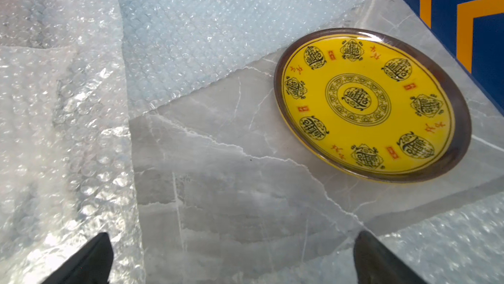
Q1. What is the current distance between the fingertips and the bubble wrap at (4, 119)?
(A) 13.2 inches
(B) 6.9 inches
A1. (B)

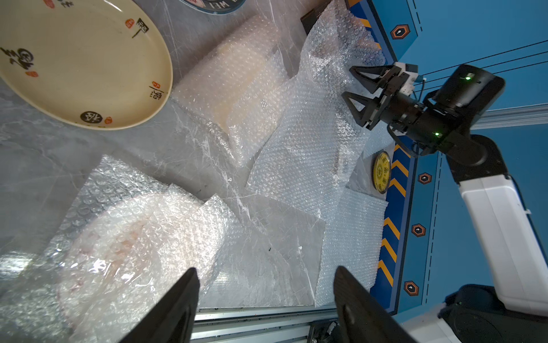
Q2. What is the current distance between the fingertips and the bare cream plate at (82, 59)?
(A) 11.2 inches
(B) 4.4 inches
(C) 18.0 inches
(D) 7.0 inches
A2. (A)

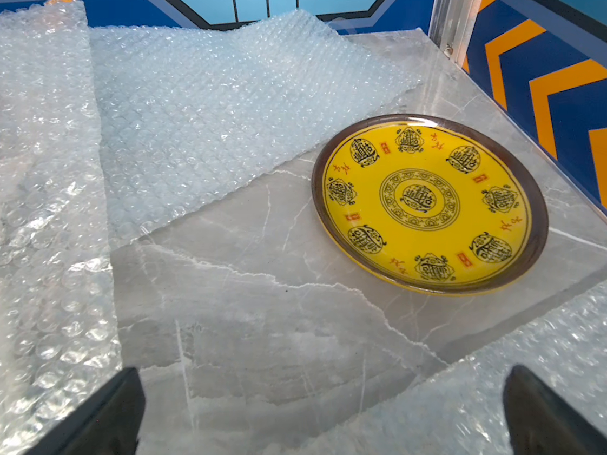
Q3. What is the current distance between the fingertips and the yellow dark-patterned round plate at (430, 203)?
(A) 7.1 inches
(B) 3.3 inches
(C) 1.5 inches
(D) 0.7 inches
A3. (A)

